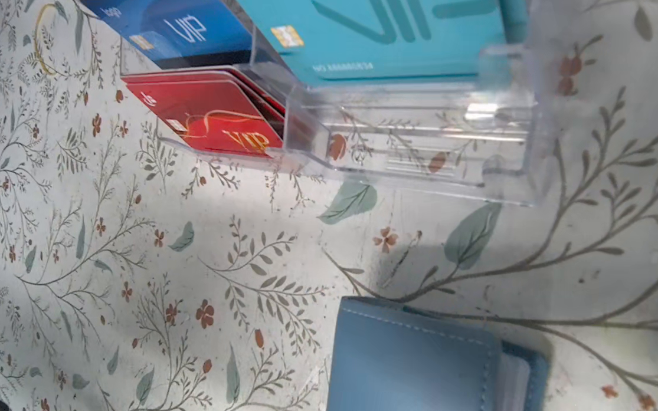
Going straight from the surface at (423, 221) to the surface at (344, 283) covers 48 mm.
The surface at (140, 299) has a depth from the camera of 291 mm.
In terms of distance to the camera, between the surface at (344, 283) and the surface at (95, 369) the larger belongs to the surface at (95, 369).
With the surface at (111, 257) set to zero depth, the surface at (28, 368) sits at 87 mm.
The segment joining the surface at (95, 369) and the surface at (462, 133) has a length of 328 mm.
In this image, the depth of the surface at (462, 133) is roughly 156 mm.
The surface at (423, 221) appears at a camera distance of 163 mm.
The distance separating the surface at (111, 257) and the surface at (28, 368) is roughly 193 mm.
